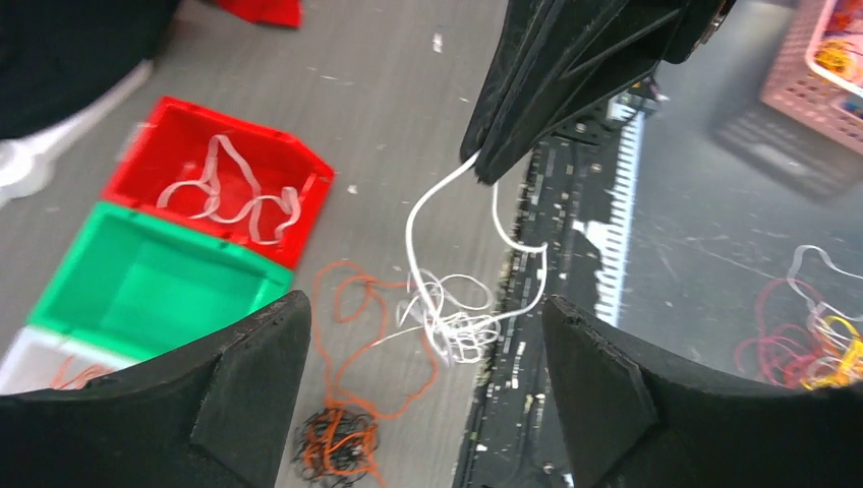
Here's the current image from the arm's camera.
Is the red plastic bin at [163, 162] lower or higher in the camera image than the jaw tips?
higher
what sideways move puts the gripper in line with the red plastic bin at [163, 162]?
left 278 mm
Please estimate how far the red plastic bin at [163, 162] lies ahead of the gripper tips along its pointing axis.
279 mm
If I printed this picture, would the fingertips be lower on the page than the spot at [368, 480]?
no
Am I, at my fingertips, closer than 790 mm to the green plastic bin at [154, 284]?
yes
